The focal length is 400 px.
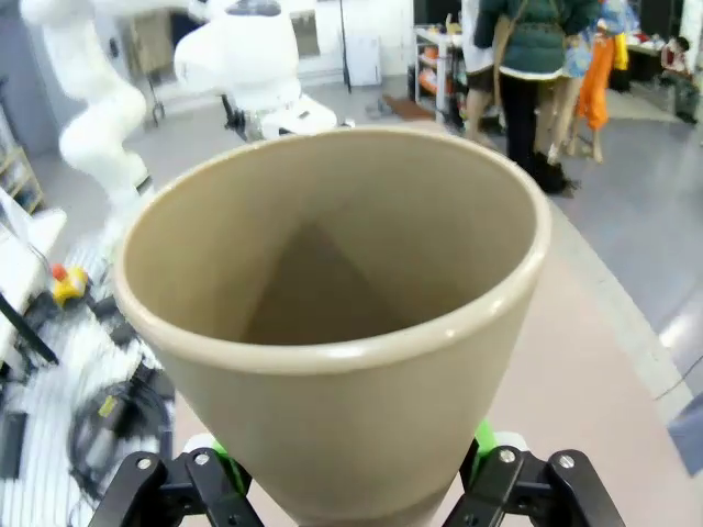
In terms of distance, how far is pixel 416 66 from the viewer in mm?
2989

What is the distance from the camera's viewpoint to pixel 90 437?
508 millimetres

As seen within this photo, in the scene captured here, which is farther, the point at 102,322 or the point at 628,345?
the point at 628,345

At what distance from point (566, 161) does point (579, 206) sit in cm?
54.0

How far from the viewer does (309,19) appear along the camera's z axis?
10.550 ft

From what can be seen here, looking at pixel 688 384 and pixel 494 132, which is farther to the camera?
pixel 494 132

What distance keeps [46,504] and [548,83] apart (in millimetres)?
2479

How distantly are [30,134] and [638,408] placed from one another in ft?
17.098

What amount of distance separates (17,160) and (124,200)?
107.15 inches

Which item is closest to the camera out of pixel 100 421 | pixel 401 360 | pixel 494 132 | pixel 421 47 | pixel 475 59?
pixel 401 360

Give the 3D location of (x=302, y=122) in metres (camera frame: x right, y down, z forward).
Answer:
(-0.061, -0.184, 0.446)

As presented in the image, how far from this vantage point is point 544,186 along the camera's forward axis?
2.100 m

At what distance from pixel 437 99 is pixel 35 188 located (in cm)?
331.6

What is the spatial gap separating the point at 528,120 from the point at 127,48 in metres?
3.325

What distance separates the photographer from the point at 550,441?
389 millimetres

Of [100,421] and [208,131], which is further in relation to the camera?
[208,131]

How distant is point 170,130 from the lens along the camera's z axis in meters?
3.176

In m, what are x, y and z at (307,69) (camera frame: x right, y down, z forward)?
(-0.466, -2.055, 3.558)

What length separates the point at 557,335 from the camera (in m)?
0.488

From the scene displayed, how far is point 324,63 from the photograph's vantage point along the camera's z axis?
11.621ft

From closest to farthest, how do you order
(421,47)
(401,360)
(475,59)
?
1. (401,360)
2. (475,59)
3. (421,47)

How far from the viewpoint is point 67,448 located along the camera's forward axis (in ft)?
1.733

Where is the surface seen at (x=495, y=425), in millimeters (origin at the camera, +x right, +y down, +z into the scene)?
(160, 167, 413)
